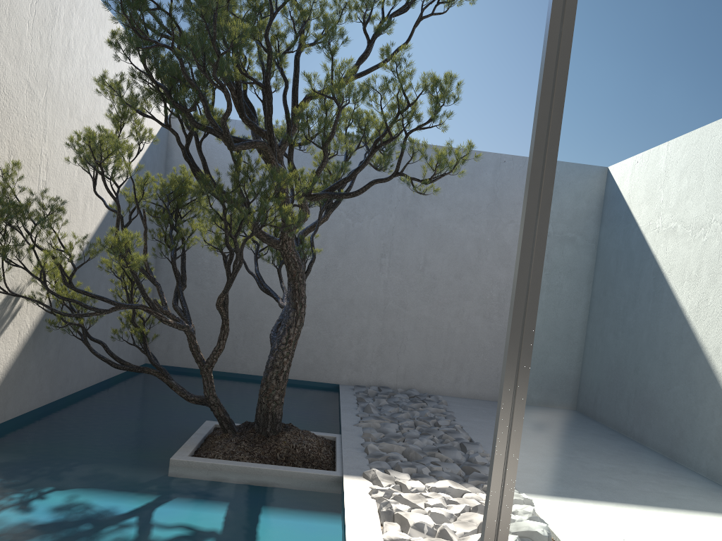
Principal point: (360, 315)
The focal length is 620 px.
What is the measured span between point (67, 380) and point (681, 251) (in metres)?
4.73

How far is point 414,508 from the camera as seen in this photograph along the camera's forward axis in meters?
3.19

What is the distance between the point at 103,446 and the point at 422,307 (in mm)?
3965

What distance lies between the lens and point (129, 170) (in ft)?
11.6

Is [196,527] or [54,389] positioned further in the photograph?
[54,389]

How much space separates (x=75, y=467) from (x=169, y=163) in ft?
13.8

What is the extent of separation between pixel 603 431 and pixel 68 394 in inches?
184

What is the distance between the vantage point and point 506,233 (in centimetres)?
695

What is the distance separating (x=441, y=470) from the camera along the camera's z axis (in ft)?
12.9

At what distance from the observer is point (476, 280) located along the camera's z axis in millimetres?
6965

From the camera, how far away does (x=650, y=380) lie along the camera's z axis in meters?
1.08

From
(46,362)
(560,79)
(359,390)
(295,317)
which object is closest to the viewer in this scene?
(560,79)

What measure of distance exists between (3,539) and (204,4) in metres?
2.34

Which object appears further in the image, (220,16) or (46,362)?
(46,362)

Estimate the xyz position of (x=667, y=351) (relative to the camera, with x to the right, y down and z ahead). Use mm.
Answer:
(530, 61, 1078)

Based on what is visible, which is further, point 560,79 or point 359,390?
point 359,390

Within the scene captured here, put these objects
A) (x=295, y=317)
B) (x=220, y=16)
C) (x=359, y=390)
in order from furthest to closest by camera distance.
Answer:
(x=359, y=390), (x=295, y=317), (x=220, y=16)

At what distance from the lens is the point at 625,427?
1.08m

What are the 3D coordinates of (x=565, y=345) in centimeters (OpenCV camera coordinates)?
(35, 5, 107)

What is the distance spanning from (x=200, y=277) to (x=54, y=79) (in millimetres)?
2992

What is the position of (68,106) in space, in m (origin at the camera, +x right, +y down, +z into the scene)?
(-2.02, -1.45, 4.31)

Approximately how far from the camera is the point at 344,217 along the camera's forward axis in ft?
22.5

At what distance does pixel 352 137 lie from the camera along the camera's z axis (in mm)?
4255
